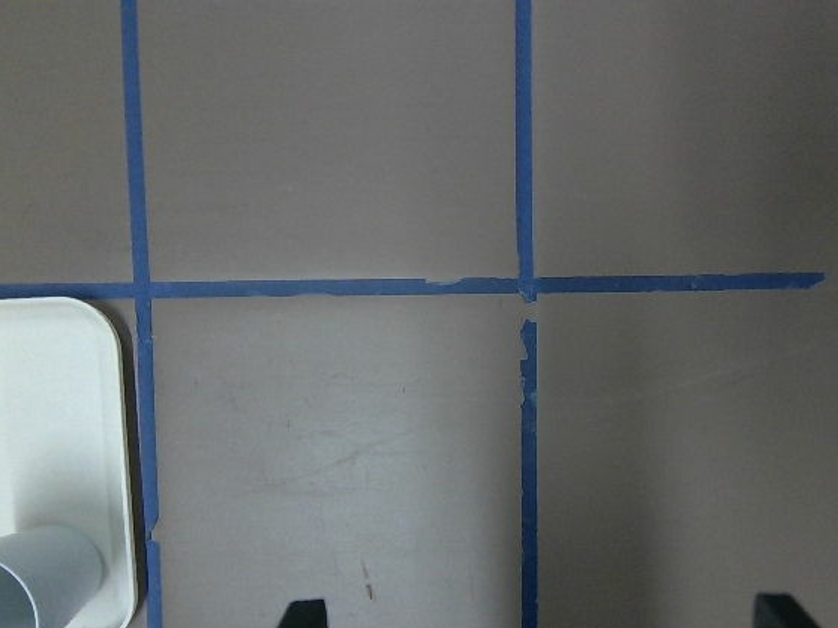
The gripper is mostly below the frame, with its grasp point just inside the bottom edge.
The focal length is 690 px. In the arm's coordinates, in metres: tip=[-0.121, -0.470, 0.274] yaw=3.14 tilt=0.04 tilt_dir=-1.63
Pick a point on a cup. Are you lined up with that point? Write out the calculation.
Cup: at (50, 565)
Spot straight below the gripper: (501, 423)
Offset right in the image ≈ -0.259 m
Offset up in the image ≈ -0.070 m
Image right, in the arm's axes = (cos(yaw), sin(yaw)) = (cos(3.14), sin(3.14)) = (-1.000, 0.002)
Image up, in the arm's axes = (-sin(yaw), cos(yaw)) = (-0.002, -1.000)
Move = offset right × image right + offset up × image up = -0.259 × (-1.000, 0.002) + (-0.070) × (-0.002, -1.000) = (0.259, 0.069) m
Goal = tip + move = (-0.121, -0.470) + (0.259, 0.069) = (0.138, -0.401) m
Distance to move = √(0.259² + 0.069²) = 0.268 m
Lined up (within 0.02 m)? 0.268 ≥ 0.02, so no
